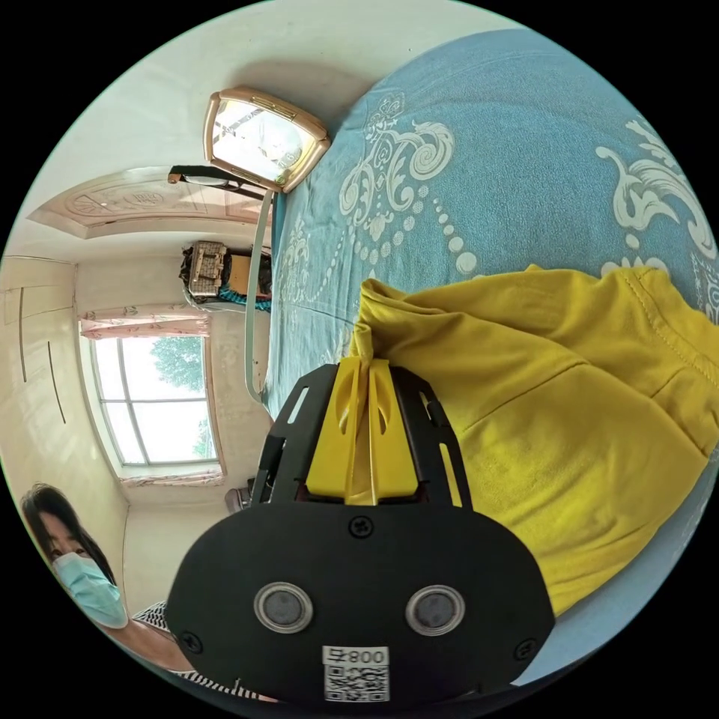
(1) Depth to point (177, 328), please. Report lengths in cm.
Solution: 236.3 cm from the camera.
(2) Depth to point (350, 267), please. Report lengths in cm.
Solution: 35.8 cm from the camera.
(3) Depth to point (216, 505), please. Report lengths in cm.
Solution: 311.4 cm from the camera.
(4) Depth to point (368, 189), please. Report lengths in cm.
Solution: 30.2 cm from the camera.
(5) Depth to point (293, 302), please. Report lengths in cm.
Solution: 63.5 cm from the camera.
